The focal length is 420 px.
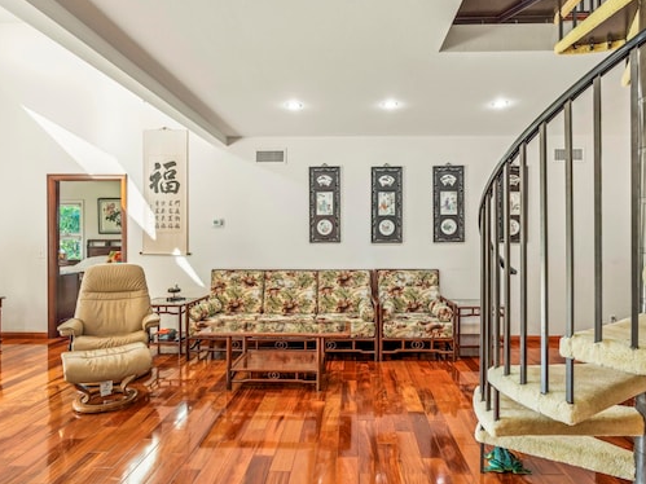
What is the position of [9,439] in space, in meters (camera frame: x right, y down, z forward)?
(-1.99, 1.26, 2.79)

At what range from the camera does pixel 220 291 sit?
16.8ft

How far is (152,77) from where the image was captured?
3360mm

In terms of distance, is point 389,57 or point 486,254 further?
point 389,57

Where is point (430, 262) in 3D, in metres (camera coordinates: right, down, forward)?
(1.37, 0.25, 5.24)

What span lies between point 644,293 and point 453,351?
107 inches

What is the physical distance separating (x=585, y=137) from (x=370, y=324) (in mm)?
3564

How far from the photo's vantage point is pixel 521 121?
457 cm

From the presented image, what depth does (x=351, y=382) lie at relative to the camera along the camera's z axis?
3.77 meters

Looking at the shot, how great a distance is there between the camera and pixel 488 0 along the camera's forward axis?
279 cm

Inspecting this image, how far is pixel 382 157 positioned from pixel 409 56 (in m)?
2.38

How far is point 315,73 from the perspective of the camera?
10.7 ft

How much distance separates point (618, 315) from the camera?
478 centimetres

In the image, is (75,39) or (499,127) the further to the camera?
(499,127)

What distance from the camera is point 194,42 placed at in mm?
2785

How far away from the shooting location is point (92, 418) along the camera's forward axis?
307cm

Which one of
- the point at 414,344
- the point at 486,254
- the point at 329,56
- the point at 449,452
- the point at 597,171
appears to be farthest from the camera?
the point at 414,344

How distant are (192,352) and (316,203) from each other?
2.28 meters

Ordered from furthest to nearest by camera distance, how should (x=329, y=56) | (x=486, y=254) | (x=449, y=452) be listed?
(x=329, y=56) → (x=449, y=452) → (x=486, y=254)

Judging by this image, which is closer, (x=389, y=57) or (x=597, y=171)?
(x=597, y=171)

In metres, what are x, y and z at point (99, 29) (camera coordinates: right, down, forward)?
(-1.36, -1.30, 2.64)

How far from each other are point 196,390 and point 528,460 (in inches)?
102

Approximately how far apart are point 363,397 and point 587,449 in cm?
173
